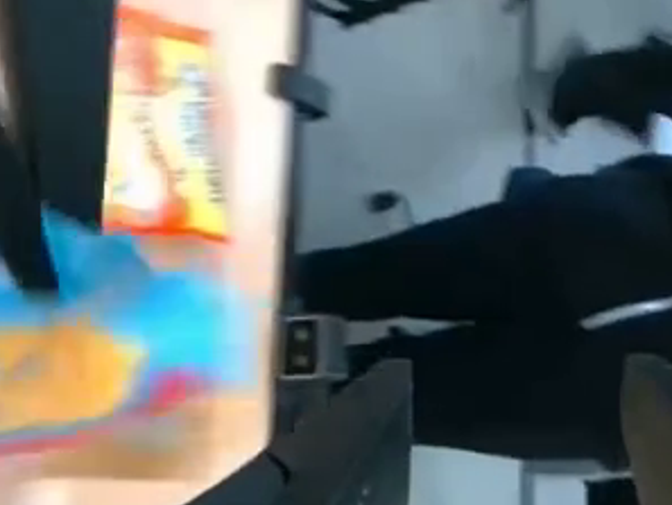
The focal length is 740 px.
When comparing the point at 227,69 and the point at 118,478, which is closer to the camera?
the point at 118,478

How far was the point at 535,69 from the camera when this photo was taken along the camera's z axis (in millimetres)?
2514

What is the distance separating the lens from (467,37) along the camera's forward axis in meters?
2.227

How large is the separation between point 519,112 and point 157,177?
2.122m

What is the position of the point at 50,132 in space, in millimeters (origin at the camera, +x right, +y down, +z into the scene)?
(-36, -15, 99)

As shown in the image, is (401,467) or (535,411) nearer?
(401,467)

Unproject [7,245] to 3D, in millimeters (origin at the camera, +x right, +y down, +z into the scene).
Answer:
(-41, -1, 100)

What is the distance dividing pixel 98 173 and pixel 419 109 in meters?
1.966

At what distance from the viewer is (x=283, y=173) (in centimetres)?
57.5

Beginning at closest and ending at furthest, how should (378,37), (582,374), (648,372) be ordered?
(648,372)
(582,374)
(378,37)

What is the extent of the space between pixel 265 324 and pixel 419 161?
1.499 metres

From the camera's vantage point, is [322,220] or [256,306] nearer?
[256,306]

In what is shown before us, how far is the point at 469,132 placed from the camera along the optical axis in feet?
7.137

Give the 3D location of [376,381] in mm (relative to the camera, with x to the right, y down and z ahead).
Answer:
(6, 17, 96)

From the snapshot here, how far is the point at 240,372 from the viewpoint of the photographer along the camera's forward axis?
0.525m

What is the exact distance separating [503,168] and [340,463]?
229.9cm

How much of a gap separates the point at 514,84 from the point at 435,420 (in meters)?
1.673

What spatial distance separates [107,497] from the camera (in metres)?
0.450

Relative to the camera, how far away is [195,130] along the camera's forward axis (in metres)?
0.485

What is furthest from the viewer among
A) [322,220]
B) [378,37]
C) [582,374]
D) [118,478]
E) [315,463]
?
[378,37]

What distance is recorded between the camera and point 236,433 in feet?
1.692

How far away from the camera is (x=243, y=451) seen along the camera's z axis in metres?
0.519

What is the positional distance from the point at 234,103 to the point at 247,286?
13.3 centimetres
